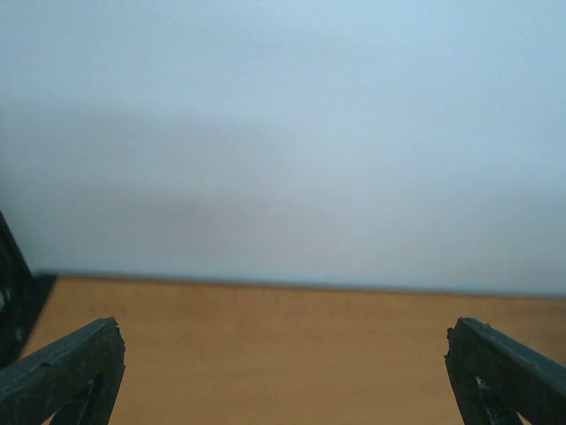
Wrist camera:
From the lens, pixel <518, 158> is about 0.393 metres away.
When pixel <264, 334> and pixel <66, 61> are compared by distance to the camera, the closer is pixel <66, 61>.
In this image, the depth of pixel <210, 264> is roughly 0.482 metres.
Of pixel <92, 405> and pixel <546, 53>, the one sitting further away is pixel <546, 53>.
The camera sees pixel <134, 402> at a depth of 0.365 metres.
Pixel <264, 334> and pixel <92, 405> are 0.387 metres apart.
